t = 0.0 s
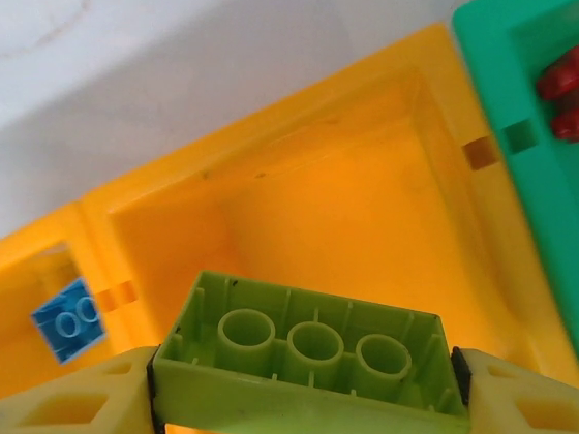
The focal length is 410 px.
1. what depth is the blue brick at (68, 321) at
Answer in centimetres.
20.6 cm.
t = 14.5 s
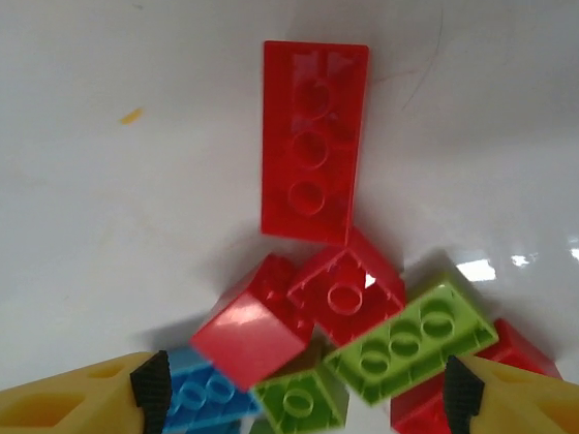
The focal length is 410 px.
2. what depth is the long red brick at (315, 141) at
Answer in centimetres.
13.1 cm.
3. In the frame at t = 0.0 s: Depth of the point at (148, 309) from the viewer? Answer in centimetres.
12.9 cm.
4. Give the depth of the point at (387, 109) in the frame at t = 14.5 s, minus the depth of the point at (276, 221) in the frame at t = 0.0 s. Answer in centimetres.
-4.8 cm.
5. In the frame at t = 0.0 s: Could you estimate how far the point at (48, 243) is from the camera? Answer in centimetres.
13.7 cm.
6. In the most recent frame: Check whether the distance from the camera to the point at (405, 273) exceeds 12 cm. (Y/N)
Y.
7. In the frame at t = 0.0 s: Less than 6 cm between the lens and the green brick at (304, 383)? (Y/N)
N.
